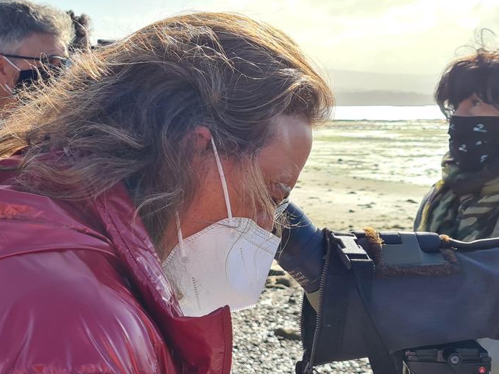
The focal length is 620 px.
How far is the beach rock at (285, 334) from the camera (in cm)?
471.1
